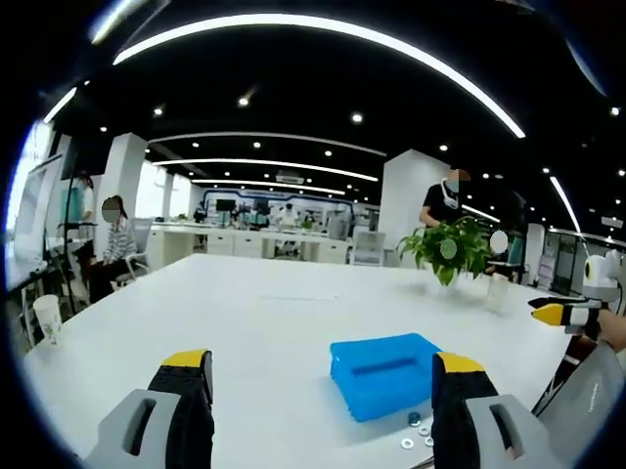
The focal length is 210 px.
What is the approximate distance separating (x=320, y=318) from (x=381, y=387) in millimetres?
256

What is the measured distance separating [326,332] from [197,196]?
604.7 centimetres

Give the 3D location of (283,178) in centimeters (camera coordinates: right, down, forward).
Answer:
(-103.4, -191.7, 481.1)

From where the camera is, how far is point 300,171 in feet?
16.347

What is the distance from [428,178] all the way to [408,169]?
15.53 inches

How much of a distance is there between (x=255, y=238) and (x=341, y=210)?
3081 millimetres

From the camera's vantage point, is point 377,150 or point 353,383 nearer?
point 353,383

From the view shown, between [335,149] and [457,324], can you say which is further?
[335,149]

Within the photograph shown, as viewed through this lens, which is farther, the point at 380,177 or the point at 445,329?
the point at 380,177

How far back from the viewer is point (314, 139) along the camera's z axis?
3.461m

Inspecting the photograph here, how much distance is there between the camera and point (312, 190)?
512.6 cm

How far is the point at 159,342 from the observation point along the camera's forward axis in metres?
0.251

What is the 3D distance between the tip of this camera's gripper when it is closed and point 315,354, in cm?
24.4

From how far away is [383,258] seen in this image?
3.094m

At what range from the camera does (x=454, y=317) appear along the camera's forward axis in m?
0.531

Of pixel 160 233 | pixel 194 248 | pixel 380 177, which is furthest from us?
pixel 380 177

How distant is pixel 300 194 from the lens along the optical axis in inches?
205.20

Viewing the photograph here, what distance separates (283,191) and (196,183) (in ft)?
8.679

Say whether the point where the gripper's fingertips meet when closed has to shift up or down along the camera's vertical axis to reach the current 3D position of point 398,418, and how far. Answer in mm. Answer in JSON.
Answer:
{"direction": "down", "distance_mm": 146}

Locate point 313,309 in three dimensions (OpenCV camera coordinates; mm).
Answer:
(-30, 143, 533)

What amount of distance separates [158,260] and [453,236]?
3277mm

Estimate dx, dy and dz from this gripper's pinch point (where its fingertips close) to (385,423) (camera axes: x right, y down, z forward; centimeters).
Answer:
(7.0, 14.5, 6.5)

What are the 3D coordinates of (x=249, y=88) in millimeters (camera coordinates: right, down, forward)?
(-1001, -2233, 1947)

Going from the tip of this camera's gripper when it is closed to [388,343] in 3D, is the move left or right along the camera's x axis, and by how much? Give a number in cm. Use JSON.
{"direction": "right", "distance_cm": 10.0}

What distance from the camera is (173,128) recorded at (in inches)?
98.41

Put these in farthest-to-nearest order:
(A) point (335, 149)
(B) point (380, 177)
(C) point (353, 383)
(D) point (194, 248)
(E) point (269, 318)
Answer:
(B) point (380, 177)
(A) point (335, 149)
(D) point (194, 248)
(E) point (269, 318)
(C) point (353, 383)

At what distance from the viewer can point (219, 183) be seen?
4876 mm
